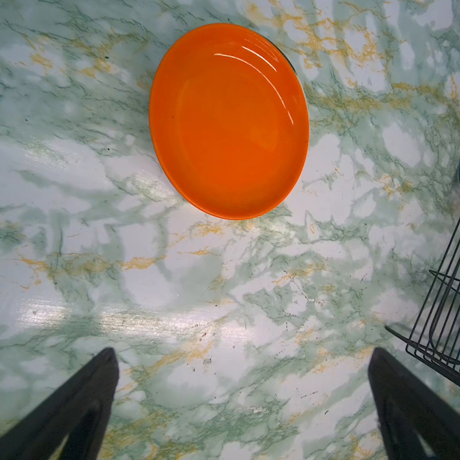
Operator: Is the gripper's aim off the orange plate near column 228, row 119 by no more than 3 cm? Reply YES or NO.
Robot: NO
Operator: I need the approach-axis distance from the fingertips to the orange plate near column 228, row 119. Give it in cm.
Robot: 19.3 cm from the fingertips.
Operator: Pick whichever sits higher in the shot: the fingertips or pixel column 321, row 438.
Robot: The fingertips are higher in the shot.
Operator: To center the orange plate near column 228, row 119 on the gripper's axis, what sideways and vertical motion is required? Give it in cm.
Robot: It's 0.9 cm left and 5.4 cm up.
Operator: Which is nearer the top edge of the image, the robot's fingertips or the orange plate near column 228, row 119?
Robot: The orange plate near column 228, row 119 is closer to the top edge than the robot's fingertips.
